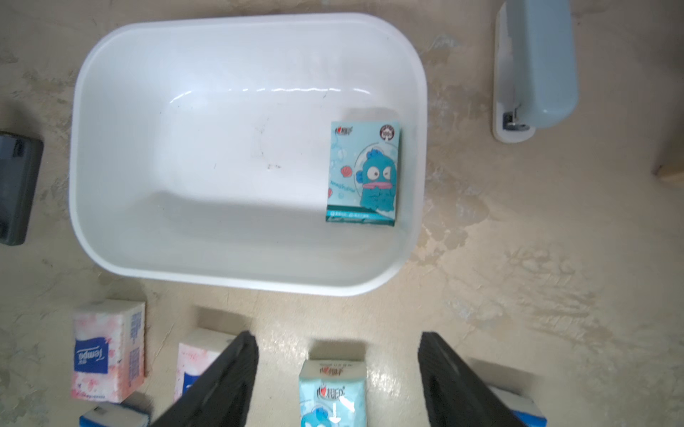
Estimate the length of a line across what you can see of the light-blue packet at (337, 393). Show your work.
Real span ≈ 5.1 cm
Edges: (300, 393), (364, 393)
Span in pixels = 364 - 300 = 64 px
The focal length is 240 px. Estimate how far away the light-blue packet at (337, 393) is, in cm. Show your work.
Distance from the camera = focal length · real span / span in pixels = 240 · 5.1 / 64 = 19.1 cm
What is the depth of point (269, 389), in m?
0.224
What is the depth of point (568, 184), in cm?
19.6
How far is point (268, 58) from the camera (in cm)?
18.6
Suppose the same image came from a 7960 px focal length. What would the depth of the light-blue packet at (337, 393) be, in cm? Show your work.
Distance from the camera = focal length · real span / span in pixels = 7960 · 5.1 / 64 = 634.3 cm
